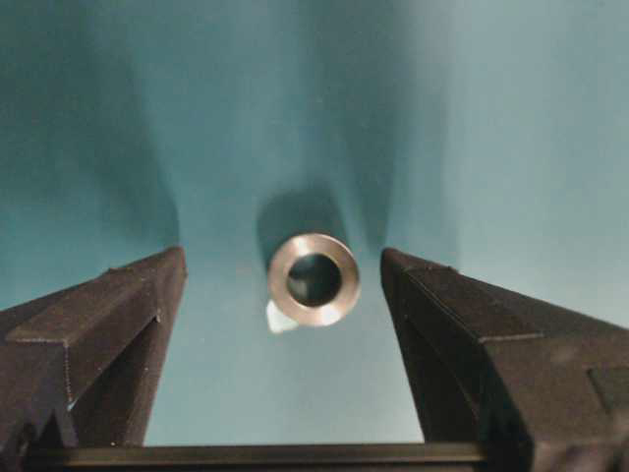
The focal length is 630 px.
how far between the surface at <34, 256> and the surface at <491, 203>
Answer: ~11.8 cm
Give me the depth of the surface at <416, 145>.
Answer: ~15.8 cm
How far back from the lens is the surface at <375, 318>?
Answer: ~16.5 cm
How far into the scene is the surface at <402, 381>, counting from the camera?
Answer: ~16.7 cm
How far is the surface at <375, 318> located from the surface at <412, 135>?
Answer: ~4.8 cm
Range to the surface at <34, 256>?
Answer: ~16.0 cm
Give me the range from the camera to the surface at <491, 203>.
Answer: ~16.1 cm
